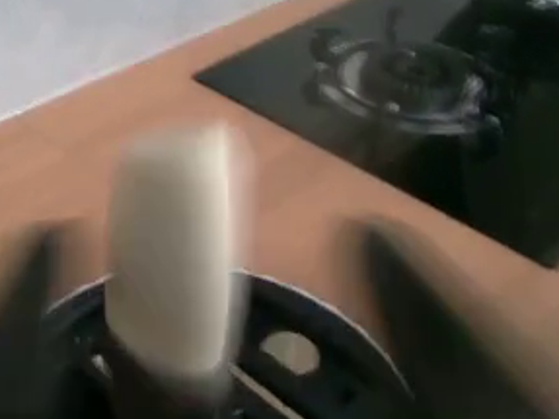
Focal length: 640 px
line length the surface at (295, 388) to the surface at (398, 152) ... 0.47 metres
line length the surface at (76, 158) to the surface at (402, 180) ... 0.31 metres
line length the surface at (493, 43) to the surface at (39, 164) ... 0.55 metres
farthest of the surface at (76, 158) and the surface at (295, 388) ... the surface at (76, 158)
